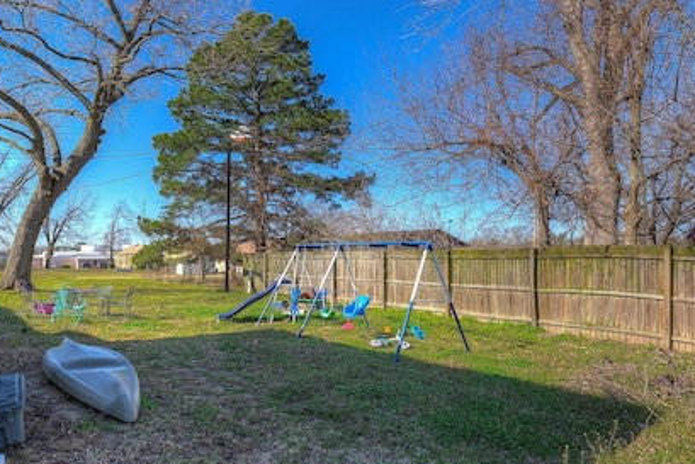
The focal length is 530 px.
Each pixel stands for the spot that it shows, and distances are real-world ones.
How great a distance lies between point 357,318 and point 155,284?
17.3 meters

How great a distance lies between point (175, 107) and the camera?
25.9 m

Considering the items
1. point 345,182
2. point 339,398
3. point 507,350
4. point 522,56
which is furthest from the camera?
point 345,182

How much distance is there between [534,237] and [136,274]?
3710 cm

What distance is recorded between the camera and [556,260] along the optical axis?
10402 millimetres

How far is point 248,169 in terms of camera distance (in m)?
25.7

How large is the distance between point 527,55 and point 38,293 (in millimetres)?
15628

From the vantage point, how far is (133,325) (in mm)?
10592

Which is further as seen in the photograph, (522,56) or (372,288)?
(372,288)

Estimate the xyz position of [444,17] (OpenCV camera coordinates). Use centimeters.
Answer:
(216, -479, 1232)

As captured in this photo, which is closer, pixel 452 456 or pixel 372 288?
pixel 452 456

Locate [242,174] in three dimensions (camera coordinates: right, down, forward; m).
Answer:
(-5.07, -2.73, 25.50)

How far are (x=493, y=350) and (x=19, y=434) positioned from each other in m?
6.57

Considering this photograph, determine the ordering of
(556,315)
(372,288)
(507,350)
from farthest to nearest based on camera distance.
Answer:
1. (372,288)
2. (556,315)
3. (507,350)

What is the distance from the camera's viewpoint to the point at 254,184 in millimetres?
25638

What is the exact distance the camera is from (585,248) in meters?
9.85

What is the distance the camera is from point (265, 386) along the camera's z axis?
19.3 feet

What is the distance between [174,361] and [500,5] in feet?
34.6

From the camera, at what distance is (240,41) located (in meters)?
16.5

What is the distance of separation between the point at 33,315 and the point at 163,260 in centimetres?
1661

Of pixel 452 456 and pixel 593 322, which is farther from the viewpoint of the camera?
pixel 593 322

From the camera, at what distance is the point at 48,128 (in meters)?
17.9

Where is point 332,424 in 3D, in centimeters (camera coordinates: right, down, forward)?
(-14, 170, 466)
